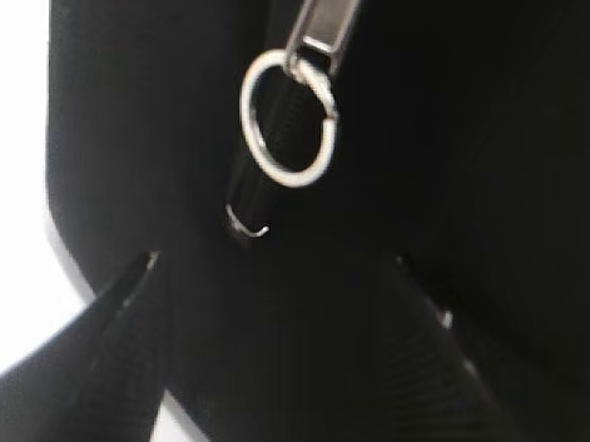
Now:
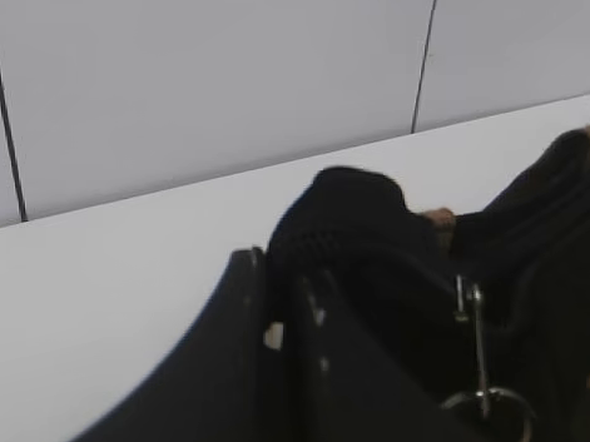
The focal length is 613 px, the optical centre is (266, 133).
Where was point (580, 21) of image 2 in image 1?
out of view
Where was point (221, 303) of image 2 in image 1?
on the gripper
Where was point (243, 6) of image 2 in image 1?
out of view
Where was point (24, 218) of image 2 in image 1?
out of view
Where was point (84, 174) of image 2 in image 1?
out of view
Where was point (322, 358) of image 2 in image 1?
on the gripper
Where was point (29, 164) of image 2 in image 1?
out of view
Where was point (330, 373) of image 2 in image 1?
on the gripper
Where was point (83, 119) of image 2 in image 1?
out of view
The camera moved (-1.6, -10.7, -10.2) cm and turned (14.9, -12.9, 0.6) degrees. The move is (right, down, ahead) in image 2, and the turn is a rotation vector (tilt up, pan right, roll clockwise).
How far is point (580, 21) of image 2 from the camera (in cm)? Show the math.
Same point in image 1: out of view, so can't triangulate
Depth by eye ≈ 72.3 cm
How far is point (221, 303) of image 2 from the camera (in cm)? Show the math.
Same point in image 1: it moves with the camera, so can't triangulate
Depth by eye ≈ 9.4 cm
